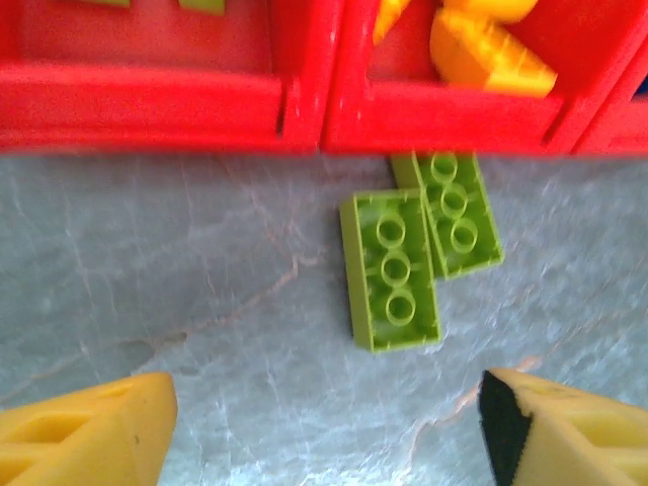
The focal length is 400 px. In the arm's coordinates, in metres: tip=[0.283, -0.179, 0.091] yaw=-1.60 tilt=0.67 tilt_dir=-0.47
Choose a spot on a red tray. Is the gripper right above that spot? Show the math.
Red tray: pixel (154, 75)
Going straight down, the gripper lands at: (266, 353)
Offset right in the picture ≈ -0.044 m
Offset up in the picture ≈ 0.091 m
Picture right, in the arm's axes = (cos(yaw), sin(yaw)) = (cos(-1.60), sin(-1.60)) = (-0.029, -1.000)
Picture up, in the arm's axes = (-sin(yaw), cos(yaw)) = (1.000, -0.029)
Move = offset right × picture right + offset up × picture up = -0.044 × (-0.029, -1.000) + 0.091 × (1.000, -0.029) = (0.092, 0.041) m
Target = tip + move = (0.283, -0.179) + (0.092, 0.041) = (0.375, -0.138) m
Length of the move = √(0.092² + 0.041²) = 0.101 m
Lined up (within 0.02 m)? 0.101 ≥ 0.02, so no
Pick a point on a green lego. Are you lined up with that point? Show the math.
Green lego: pixel (395, 313)
Going straight down, the gripper lands at: (266, 353)
Offset right in the picture ≈ 0.052 m
Offset up in the picture ≈ 0.017 m
Picture right, in the arm's axes = (cos(yaw), sin(yaw)) = (cos(-1.60), sin(-1.60)) = (-0.029, -1.000)
Picture up, in the arm's axes = (-sin(yaw), cos(yaw)) = (1.000, -0.029)
Move = offset right × picture right + offset up × picture up = 0.052 × (-0.029, -1.000) + 0.017 × (1.000, -0.029) = (0.015, -0.052) m
Target = tip + move = (0.283, -0.179) + (0.015, -0.052) = (0.298, -0.231) m
Length of the move = √(0.015² + (-0.052)²) = 0.054 m
Lined up (within 0.02 m)? 0.054 ≥ 0.02, so no
